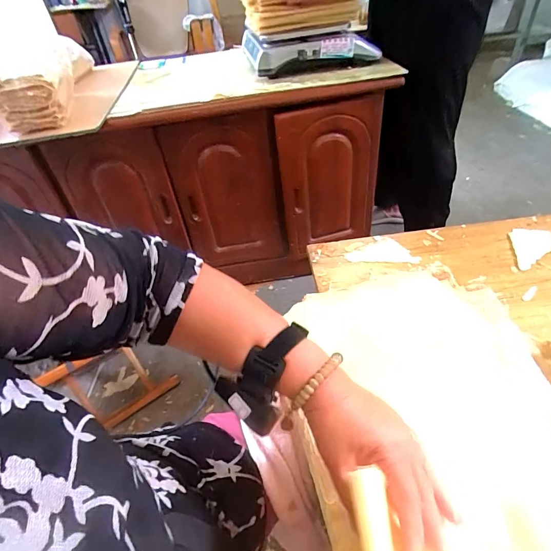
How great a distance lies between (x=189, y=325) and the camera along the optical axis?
0.339m

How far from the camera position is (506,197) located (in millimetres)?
1641

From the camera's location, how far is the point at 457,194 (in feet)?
5.545

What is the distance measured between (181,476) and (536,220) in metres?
0.811

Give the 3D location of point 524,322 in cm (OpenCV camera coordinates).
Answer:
(39.6, 7.5, 56.8)

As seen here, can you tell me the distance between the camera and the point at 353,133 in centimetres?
106.8

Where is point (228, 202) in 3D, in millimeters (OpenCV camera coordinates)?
(-153, -235, 1149)

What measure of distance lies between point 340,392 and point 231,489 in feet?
0.687

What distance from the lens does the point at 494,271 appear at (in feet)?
2.164

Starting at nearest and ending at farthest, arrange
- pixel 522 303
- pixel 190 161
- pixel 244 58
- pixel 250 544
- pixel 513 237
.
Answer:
pixel 250 544 → pixel 522 303 → pixel 513 237 → pixel 190 161 → pixel 244 58

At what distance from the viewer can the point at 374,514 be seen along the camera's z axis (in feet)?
0.954

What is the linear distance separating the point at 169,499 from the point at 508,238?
2.423 ft

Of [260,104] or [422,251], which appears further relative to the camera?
[260,104]

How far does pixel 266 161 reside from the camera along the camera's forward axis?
1053mm

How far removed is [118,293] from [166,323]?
0.194 ft

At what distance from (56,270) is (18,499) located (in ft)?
0.467

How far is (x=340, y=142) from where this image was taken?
1056 mm

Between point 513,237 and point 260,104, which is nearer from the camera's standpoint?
point 513,237

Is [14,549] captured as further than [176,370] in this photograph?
No

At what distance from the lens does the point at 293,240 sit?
1254 mm

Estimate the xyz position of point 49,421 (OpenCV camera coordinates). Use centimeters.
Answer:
(-13.3, 8.6, 21.1)

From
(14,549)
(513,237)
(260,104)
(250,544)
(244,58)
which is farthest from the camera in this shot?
(244,58)

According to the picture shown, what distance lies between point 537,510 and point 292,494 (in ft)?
0.852
